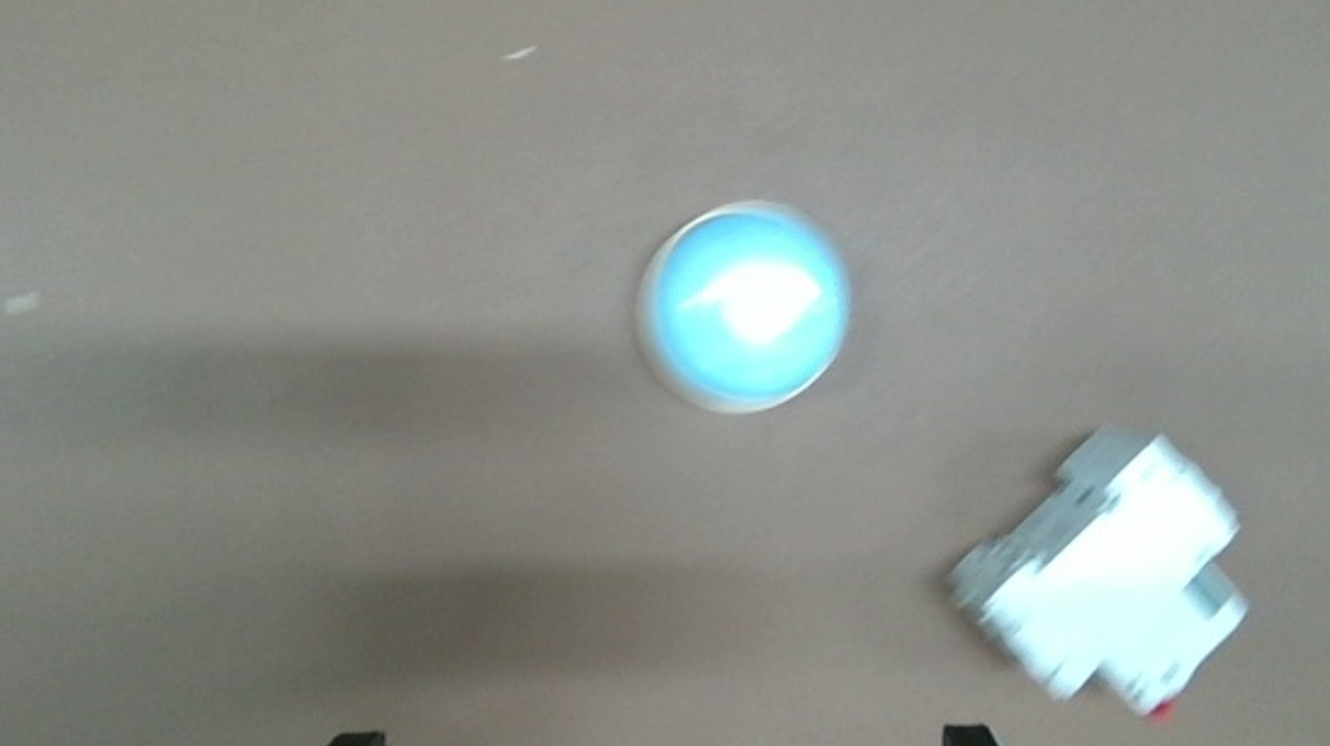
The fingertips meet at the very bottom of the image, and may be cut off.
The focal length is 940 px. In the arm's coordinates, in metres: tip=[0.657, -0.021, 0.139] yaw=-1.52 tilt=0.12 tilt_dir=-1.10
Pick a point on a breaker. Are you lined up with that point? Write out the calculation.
Breaker: at (1107, 594)
Going straight down, the gripper lands at: (641, 557)
Offset right in the picture ≈ 0.142 m
Offset up in the picture ≈ -0.010 m
Picture right, in the arm's axes = (cos(yaw), sin(yaw)) = (cos(-1.52), sin(-1.52)) = (0.051, -0.999)
Picture up, in the arm's axes = (-sin(yaw), cos(yaw)) = (0.999, 0.051)
Move = offset right × picture right + offset up × picture up = 0.142 × (0.051, -0.999) + (-0.010) × (0.999, 0.051) = (-0.003, -0.142) m
Target = tip + move = (0.657, -0.021) + (-0.003, -0.142) = (0.654, -0.163) m
Length of the move = √((-0.003)² + (-0.142)²) = 0.142 m
Lined up (within 0.02 m)? 0.142 ≥ 0.02, so no
